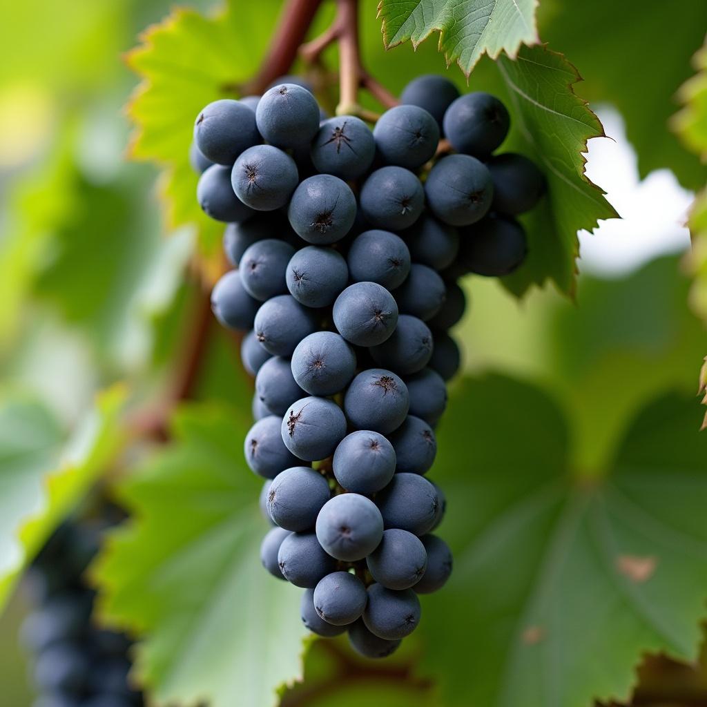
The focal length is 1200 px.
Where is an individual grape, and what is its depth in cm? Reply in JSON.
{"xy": [322, 209], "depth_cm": 27.6}
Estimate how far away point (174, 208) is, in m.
0.360
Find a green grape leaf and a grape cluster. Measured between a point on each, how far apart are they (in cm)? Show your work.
Green grape leaf: pixel (554, 153), depth ≈ 29.4 cm
Grape cluster: pixel (357, 326), depth ≈ 27.2 cm
Difference across the image ≈ 6.4 cm
Depth difference = 29.4 - 27.2 = 2.2 cm
Straight-line distance = √(difference across the image² + depth difference²) = √(6.4² + 2.2²) = 6.8 cm
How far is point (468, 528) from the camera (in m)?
0.389
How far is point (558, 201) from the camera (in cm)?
30.0
